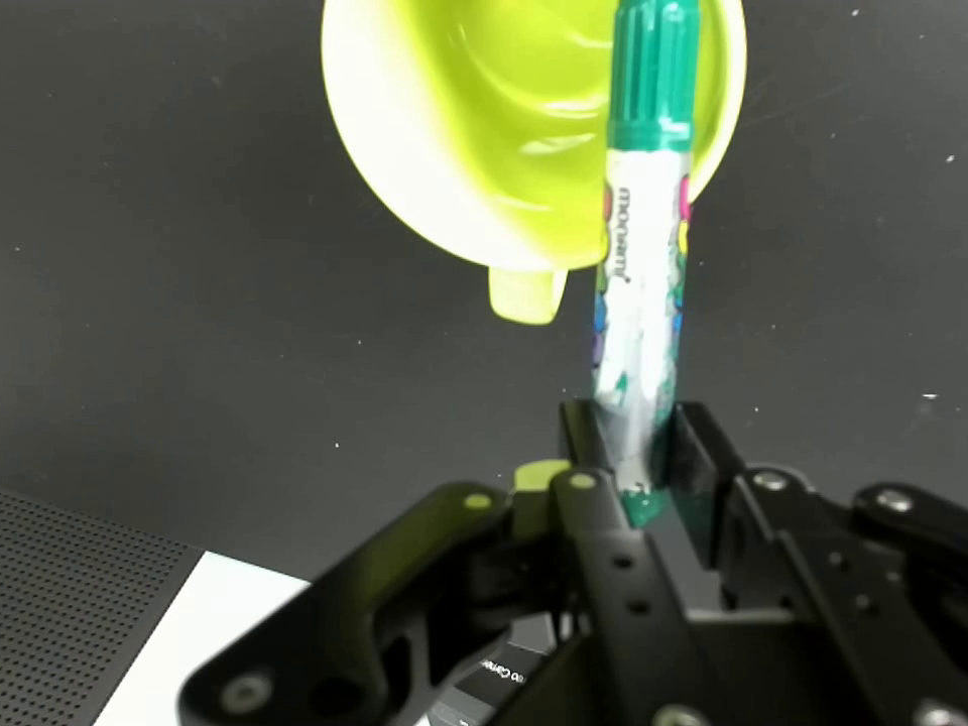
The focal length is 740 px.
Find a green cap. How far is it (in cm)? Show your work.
Pixel: (655, 62)
Opposite edges: (612, 72), (695, 77)
Span in pixels = sqrt((695 - 612)^2 + (77 - 72)^2) = 83 px
Actual span ≈ 1.6 cm
Distance = focal length * actual span / span in pixels = 740 * 1.6 / 83 = 14.3 cm
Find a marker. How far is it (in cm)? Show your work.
Pixel: (646, 205)
Opposite edges: (605, 258), (683, 263)
Span in pixels = sqrt((683 - 605)^2 + (263 - 258)^2) = 78 px
Actual span ≈ 1.6 cm
Distance = focal length * actual span / span in pixels = 740 * 1.6 / 78 = 15.2 cm
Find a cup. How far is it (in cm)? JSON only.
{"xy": [467, 79], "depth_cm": 19.6}
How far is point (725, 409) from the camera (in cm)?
30.6
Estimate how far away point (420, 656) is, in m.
0.10
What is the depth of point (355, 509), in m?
0.40
